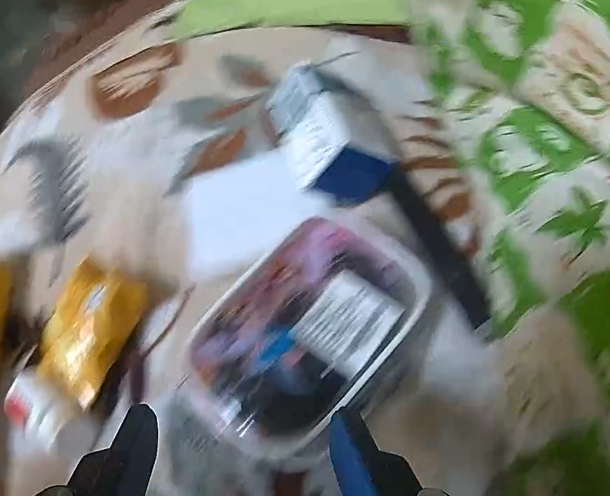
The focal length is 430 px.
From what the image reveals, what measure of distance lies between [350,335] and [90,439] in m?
0.145

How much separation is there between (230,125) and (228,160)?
0.118 feet

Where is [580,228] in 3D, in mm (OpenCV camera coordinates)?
(86, -9, 114)

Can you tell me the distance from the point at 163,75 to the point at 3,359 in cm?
27.7

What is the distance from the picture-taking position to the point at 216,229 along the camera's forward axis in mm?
231

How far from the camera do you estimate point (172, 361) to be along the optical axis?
0.202 m

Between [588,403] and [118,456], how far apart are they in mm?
117

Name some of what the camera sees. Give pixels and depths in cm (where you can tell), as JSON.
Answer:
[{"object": "clear case", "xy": [310, 333]}, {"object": "thin black stick", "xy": [443, 249], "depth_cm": 18.3}, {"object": "yellow packet", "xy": [93, 333], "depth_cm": 19.6}, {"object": "carton", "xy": [331, 143], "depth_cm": 19.0}]

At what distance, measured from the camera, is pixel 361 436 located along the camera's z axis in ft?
0.320

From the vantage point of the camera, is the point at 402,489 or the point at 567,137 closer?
the point at 402,489

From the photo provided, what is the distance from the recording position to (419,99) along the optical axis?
0.246 m

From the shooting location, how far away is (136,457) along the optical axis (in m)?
0.087

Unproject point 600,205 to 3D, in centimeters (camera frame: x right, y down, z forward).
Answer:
(9.3, -1.7, 11.2)

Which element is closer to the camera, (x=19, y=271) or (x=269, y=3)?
(x=19, y=271)

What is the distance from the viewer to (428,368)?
0.165m

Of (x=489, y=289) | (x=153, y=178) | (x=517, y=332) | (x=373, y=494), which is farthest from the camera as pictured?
(x=153, y=178)

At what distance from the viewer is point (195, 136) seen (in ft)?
0.959

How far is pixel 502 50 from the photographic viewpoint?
134mm
